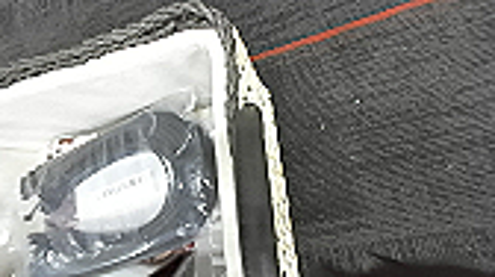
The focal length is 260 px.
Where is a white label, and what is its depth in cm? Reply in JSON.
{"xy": [122, 195], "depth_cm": 28.8}
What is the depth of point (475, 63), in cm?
27.0
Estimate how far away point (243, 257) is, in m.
0.144
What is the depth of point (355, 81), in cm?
30.5
